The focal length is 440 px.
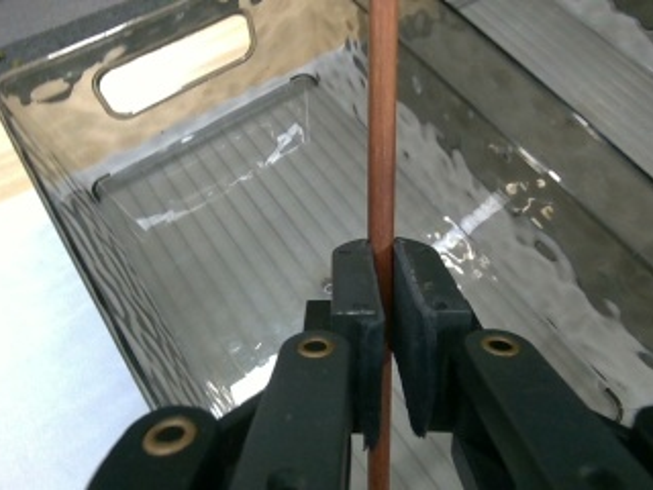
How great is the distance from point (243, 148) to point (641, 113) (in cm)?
24.5

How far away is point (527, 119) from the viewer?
0.191 metres

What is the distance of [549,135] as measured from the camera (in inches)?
7.26

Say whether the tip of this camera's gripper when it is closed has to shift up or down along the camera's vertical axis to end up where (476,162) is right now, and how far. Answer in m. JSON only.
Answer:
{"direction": "up", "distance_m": 0.044}

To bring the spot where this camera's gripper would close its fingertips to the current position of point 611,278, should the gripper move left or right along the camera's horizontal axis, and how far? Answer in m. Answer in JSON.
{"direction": "right", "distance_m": 0.090}

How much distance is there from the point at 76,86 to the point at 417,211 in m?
0.175

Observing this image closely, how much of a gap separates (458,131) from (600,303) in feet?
0.297

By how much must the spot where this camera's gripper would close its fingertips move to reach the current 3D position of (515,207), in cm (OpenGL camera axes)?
(6.5, 2.3, -7.0)

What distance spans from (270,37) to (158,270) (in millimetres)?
141

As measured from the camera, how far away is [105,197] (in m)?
0.247

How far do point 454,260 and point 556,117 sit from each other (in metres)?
0.082

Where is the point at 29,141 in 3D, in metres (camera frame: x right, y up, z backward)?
(-0.123, 0.043, -0.188)

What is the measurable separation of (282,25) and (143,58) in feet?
0.252

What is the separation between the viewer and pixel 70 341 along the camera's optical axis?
0.214 m

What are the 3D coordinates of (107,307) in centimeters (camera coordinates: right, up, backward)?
(-7.0, -2.0, -14.5)

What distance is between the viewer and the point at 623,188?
6.51 inches

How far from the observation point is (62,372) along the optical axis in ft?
0.680

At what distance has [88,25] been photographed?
1.285 m

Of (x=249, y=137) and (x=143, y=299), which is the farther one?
(x=249, y=137)

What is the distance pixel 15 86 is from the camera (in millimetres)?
190

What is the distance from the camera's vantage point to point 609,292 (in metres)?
0.161

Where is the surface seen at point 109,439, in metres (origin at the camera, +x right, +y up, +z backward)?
(-0.094, -0.084, -0.194)

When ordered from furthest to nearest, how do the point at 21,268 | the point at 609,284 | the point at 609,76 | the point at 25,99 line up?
the point at 609,76 → the point at 21,268 → the point at 25,99 → the point at 609,284

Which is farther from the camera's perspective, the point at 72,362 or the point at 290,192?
the point at 290,192

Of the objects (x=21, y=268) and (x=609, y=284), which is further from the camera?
(x=21, y=268)

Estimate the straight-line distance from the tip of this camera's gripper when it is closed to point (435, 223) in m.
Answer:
0.130

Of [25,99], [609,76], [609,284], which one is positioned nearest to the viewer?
[609,284]
